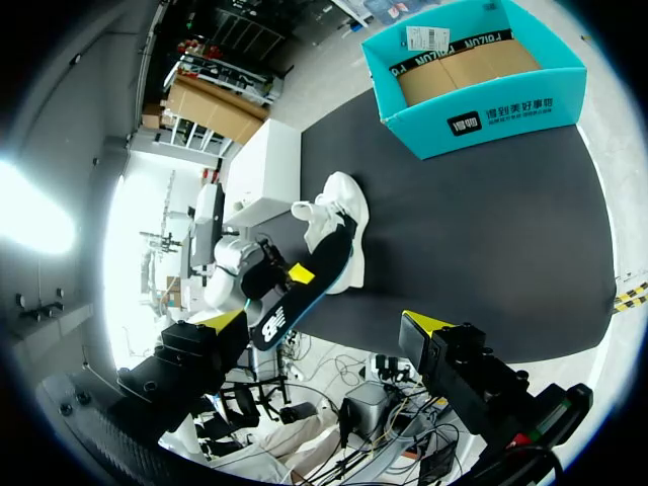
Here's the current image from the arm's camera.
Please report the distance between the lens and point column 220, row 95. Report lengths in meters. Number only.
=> 2.494
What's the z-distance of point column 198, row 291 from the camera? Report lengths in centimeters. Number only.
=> 324.6
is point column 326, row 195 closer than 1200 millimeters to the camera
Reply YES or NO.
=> YES
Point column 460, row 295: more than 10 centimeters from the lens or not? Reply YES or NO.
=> YES
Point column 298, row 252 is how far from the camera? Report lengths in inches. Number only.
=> 26.4
